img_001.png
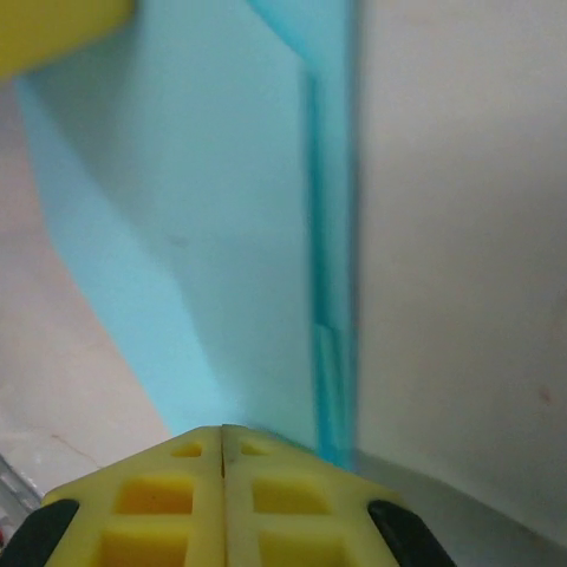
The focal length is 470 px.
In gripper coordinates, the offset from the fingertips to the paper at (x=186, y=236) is 8 mm left, 37 mm up and 22 mm forward.
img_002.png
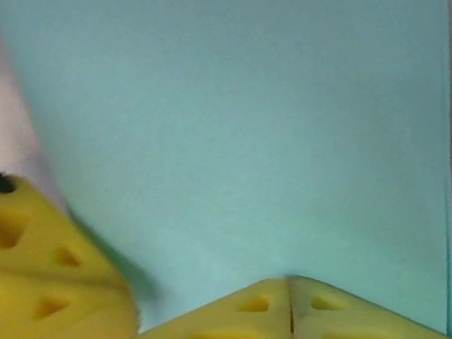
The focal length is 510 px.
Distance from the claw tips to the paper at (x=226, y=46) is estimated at 49 mm.
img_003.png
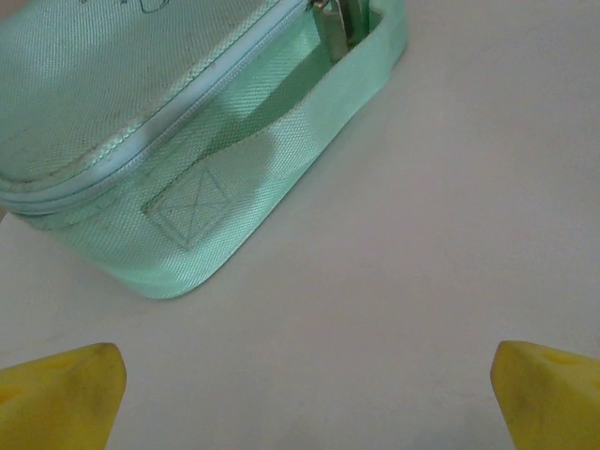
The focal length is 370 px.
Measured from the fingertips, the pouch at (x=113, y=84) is 139 mm away.
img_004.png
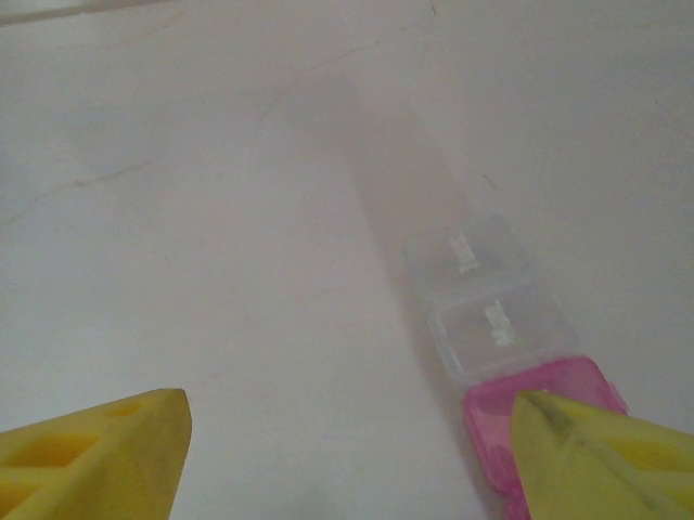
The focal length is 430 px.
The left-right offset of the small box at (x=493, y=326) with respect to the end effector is 51 mm right.
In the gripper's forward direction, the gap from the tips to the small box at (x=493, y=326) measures 57 mm.
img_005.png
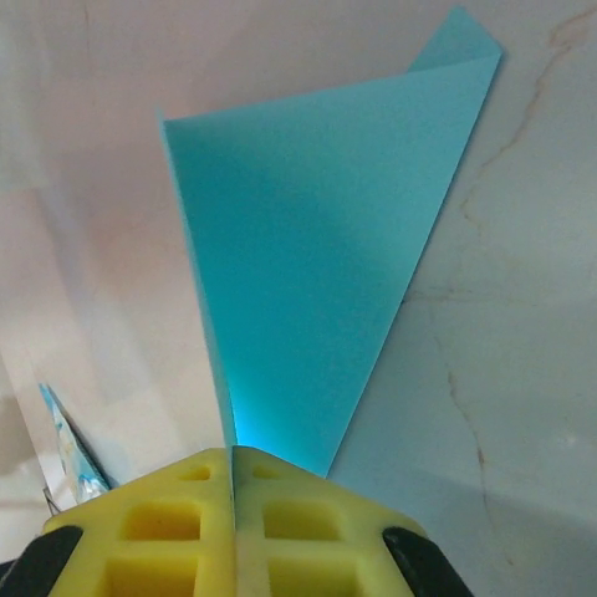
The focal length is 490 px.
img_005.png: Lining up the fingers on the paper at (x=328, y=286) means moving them 22 mm right and 23 mm up.
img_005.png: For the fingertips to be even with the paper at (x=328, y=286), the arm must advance 35 mm.
